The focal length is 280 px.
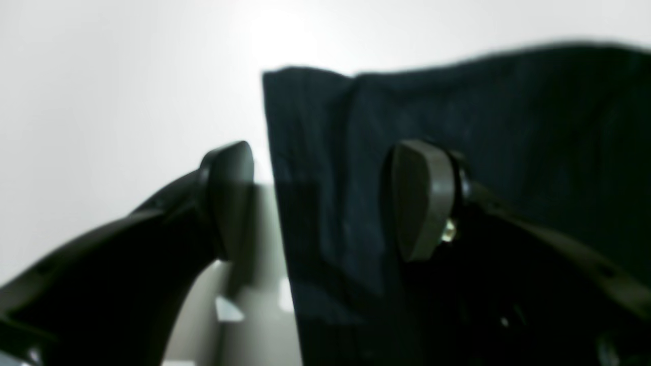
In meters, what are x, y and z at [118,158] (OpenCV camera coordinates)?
(-0.091, -0.012, 0.117)

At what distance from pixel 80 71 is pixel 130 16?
0.106 feet

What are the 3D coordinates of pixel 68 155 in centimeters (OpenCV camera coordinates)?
(-11.2, -1.3, 11.7)

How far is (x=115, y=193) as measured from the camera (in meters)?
0.117

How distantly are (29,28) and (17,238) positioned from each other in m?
0.091

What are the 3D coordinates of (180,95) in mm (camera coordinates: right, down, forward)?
(-65, -39, 118)

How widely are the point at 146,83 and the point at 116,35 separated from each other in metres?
0.025

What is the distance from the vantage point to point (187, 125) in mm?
118

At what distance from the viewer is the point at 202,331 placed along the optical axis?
0.381ft

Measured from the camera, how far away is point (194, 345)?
0.116m

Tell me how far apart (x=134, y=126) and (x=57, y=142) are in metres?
0.033

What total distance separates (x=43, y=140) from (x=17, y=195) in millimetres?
27

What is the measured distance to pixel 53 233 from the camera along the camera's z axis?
0.379 feet

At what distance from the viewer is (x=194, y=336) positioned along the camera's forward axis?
11.6cm

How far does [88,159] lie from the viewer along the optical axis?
11.7cm

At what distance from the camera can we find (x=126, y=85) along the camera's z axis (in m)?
0.118

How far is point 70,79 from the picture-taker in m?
0.117
